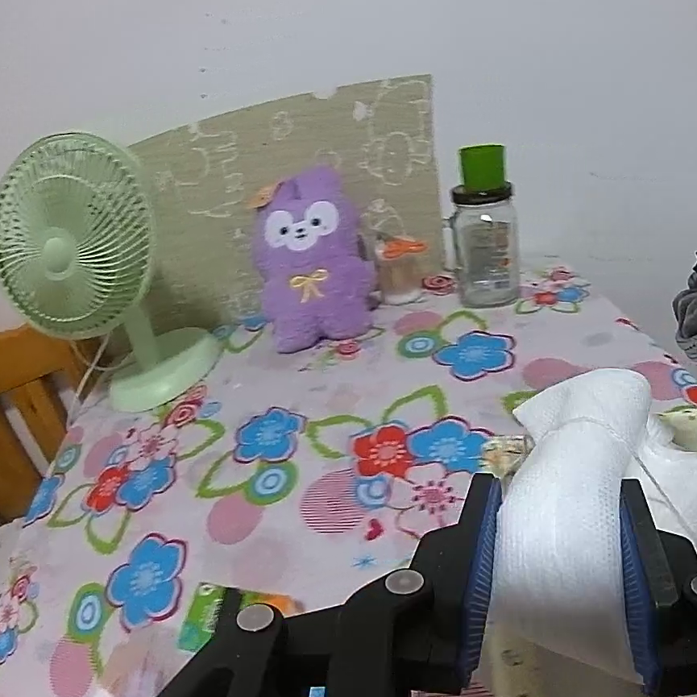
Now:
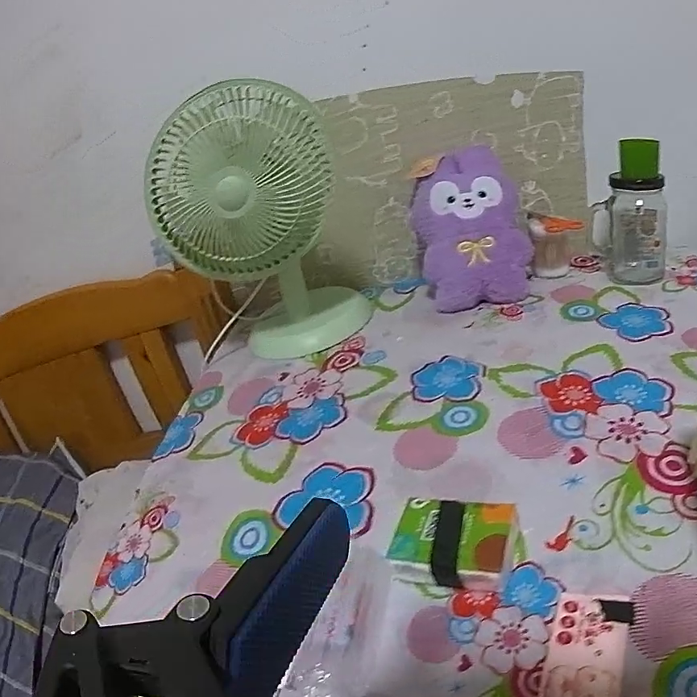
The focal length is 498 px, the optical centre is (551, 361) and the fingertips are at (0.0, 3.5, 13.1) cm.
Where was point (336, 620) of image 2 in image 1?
out of view
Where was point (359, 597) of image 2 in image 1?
[155, 685]
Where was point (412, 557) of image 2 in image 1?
[195, 648]
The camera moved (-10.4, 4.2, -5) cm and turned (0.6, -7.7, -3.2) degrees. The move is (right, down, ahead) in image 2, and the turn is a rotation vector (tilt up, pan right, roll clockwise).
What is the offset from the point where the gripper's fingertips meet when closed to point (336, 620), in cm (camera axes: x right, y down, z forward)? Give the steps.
In image 1: out of view, so can't triangulate
Estimated depth: about 24.5 cm
Right of the camera: about -12.7 cm
Down from the camera: about 15.3 cm
Offset = (right, down, depth) - fingertips = (-12.7, 15.3, 24.5) - (0.0, 3.5, 13.1) = (-12.7, 11.8, 11.4) cm
Between the fingers? no
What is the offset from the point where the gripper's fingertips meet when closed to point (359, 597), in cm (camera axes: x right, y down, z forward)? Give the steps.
In image 1: (155, 685)
Lens distortion: too large to triangulate
Estimated depth: about 26.3 cm
Right of the camera: about -11.8 cm
Down from the camera: about 14.4 cm
Offset = (right, down, depth) - fingertips = (-11.8, 14.4, 26.3) - (0.0, 3.5, 13.1) = (-11.8, 10.9, 13.2) cm
Between the fingers? no
